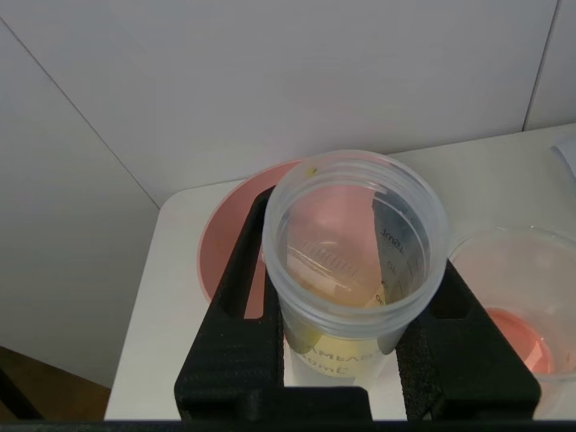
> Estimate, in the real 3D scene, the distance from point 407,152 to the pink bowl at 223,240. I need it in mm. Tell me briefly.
~209 mm
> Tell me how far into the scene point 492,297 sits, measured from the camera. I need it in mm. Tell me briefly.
Somewhere near 272 mm.
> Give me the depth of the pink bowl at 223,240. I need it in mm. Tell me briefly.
The camera is 309 mm from the pink bowl at 223,240.
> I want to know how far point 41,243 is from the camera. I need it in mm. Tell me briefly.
Roughly 485 mm from the viewpoint.
